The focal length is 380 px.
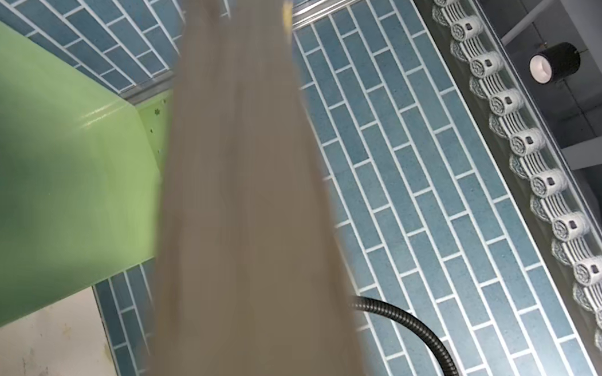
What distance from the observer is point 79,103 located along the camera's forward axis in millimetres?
328

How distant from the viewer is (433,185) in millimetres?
816

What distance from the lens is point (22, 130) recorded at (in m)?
0.23

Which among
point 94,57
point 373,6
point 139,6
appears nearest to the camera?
point 139,6

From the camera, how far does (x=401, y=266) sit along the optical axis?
80.3 cm

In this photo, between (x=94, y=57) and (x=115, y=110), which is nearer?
(x=115, y=110)

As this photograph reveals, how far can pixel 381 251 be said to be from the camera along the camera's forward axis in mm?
804

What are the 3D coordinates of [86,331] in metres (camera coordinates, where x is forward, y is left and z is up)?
(0.661, 0.402, -0.252)

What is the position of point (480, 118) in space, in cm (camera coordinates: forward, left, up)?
(83.0, -33.2, 12.5)

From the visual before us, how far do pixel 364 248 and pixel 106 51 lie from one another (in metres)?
0.60

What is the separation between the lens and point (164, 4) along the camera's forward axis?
2.008 feet

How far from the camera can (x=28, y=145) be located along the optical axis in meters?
0.23

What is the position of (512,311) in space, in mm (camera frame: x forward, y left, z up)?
(799, -369, -209)

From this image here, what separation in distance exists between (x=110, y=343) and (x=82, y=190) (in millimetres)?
635

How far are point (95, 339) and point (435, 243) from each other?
0.67 m

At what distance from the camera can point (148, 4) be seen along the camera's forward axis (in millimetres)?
594

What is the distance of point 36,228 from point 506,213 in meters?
0.80

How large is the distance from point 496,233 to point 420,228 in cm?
13.0

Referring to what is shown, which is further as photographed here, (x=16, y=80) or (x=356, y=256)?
(x=356, y=256)

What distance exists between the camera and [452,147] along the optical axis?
823mm

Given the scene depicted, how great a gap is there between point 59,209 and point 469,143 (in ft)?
2.50

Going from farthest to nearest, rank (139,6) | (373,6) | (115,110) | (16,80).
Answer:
(373,6)
(139,6)
(115,110)
(16,80)
